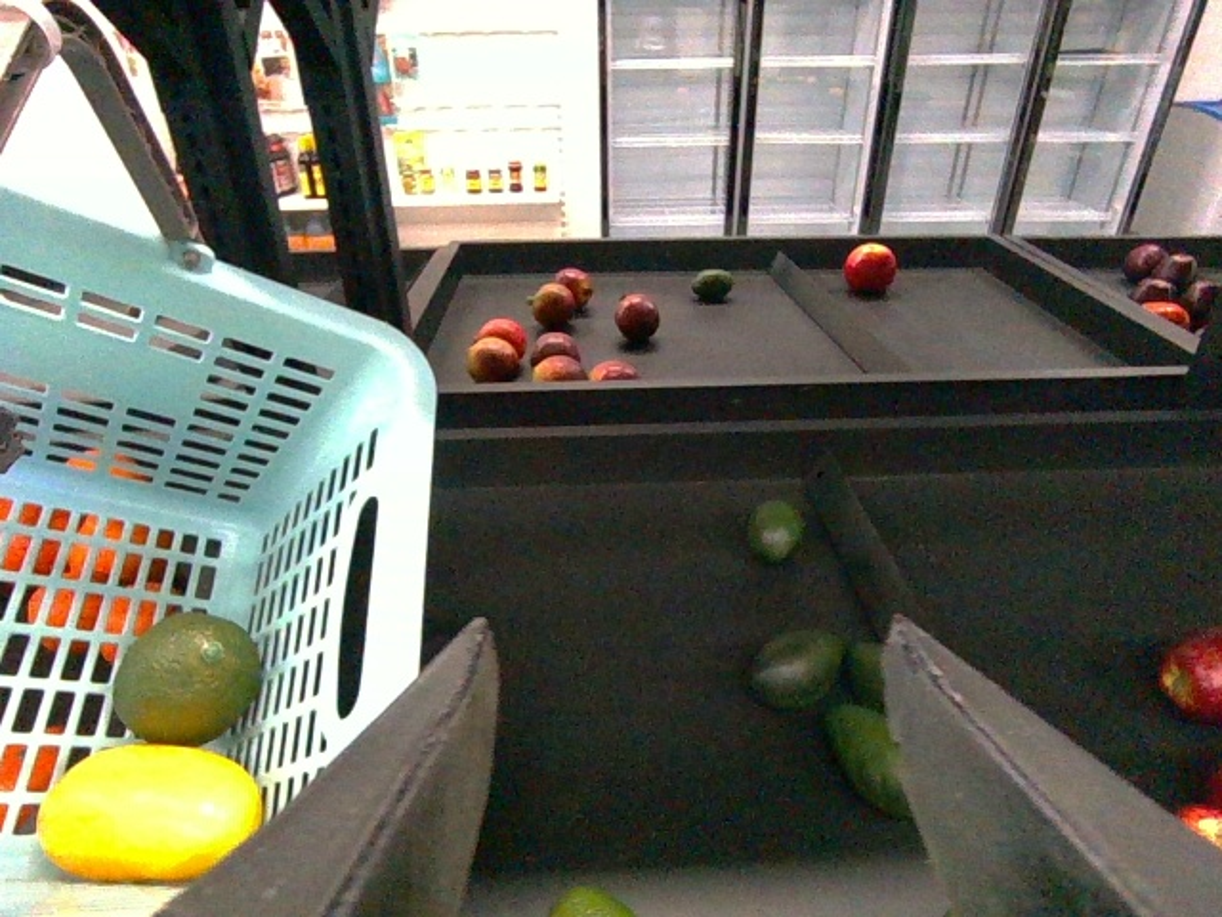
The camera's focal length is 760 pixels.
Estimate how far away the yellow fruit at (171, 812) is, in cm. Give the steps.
True size: about 9.8 cm
Edges: (39, 812), (260, 812)
Apparent size = 260 - 39 = 221 px
Depth = focal length * true size / apparent size = 760 * 9.8 / 221 = 33.7 cm
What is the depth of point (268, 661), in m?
0.415
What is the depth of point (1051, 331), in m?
1.239
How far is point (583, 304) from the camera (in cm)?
134.5
